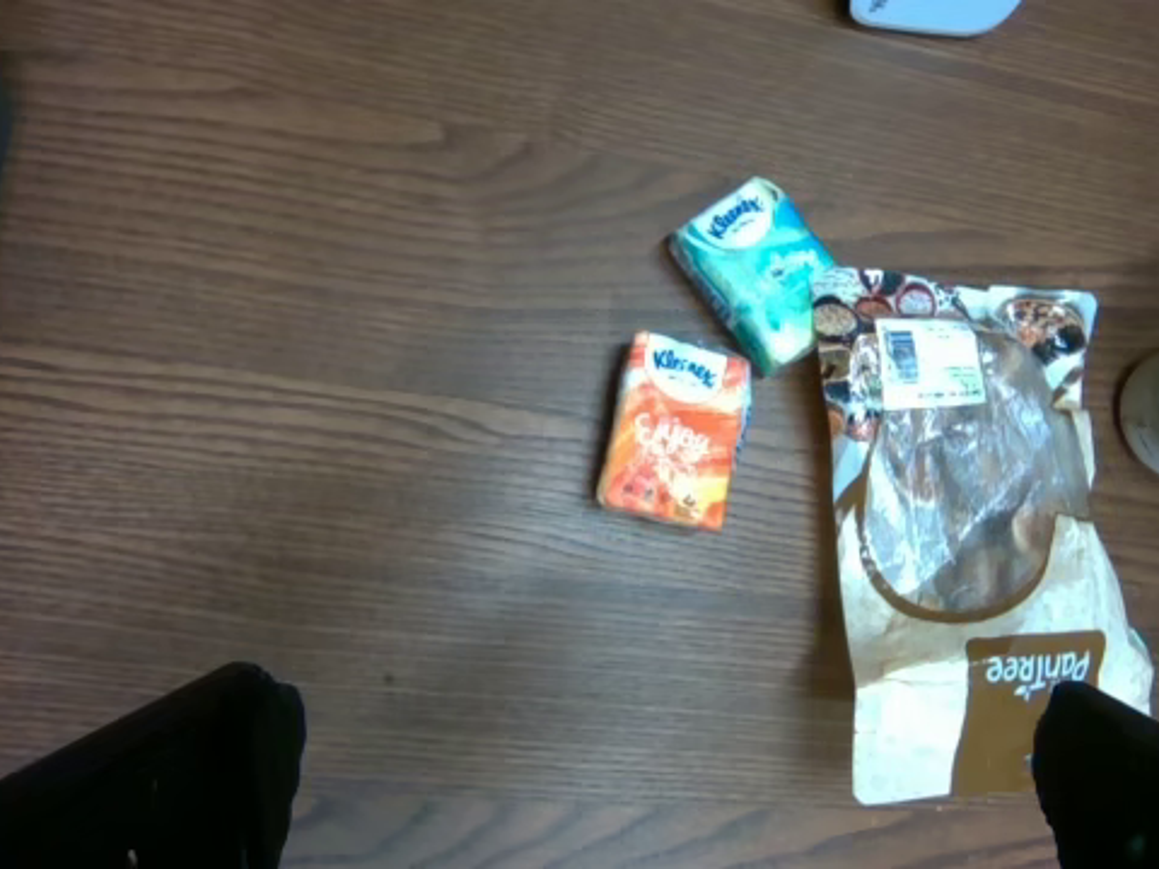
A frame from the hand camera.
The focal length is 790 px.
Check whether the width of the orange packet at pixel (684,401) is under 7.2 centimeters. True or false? true
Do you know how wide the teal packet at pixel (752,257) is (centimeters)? Close to 5.5 centimeters.
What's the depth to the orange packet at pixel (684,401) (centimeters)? I'd say 32.0 centimeters.
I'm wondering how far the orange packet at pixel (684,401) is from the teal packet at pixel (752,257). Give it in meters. Estimated: 0.072 meters.
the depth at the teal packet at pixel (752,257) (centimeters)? Somewhere near 33.8 centimeters.
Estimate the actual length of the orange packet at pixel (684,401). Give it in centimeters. Maybe 7.2 centimeters.
